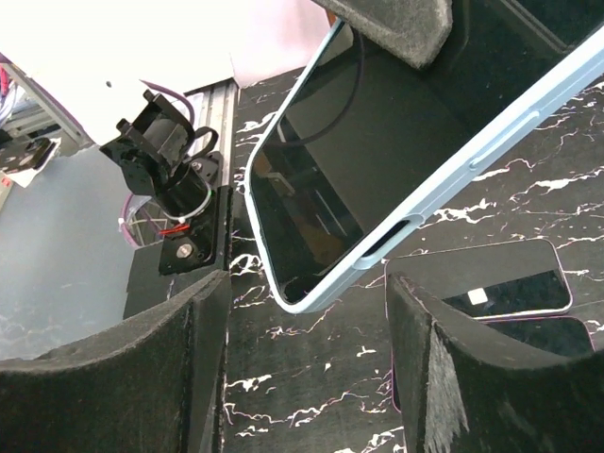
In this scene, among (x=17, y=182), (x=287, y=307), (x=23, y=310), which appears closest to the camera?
(x=287, y=307)

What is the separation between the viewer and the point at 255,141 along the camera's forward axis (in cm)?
59.1

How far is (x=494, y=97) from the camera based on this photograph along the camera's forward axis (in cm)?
8.7

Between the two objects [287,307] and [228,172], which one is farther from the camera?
[228,172]

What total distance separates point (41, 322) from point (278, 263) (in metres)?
0.48

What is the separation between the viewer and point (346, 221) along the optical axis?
0.12 m

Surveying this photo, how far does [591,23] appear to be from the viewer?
0.07 meters

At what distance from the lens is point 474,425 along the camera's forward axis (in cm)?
5.9

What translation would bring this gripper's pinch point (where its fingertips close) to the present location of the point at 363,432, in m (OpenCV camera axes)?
(0.045, 0.137, 0.156)

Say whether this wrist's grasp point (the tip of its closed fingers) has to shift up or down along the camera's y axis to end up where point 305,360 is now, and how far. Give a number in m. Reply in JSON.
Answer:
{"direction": "down", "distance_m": 0.098}

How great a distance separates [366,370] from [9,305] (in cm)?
48.0

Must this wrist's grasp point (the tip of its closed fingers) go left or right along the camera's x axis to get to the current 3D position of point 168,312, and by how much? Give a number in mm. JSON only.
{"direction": "left", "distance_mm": 34}

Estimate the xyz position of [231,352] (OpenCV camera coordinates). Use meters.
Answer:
(-0.066, 0.119, 0.389)

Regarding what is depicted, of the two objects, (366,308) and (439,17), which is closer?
(439,17)

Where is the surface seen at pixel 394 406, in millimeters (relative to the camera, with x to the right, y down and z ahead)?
(71, 139, 309)

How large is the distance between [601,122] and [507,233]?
0.17 metres

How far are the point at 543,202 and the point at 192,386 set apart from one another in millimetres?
376

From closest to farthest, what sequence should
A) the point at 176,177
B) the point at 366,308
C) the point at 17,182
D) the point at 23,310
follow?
the point at 366,308, the point at 176,177, the point at 23,310, the point at 17,182

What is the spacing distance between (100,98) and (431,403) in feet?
1.37

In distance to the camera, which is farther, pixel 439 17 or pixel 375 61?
pixel 375 61

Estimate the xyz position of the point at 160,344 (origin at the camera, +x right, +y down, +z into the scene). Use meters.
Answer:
(-0.029, 0.024, 0.085)

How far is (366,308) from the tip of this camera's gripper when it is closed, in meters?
0.23

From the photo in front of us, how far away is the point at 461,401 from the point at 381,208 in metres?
0.06

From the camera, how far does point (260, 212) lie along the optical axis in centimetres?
16.4

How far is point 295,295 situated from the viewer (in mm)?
140

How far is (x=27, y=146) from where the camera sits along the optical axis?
77.4 cm

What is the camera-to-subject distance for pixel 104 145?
426 millimetres
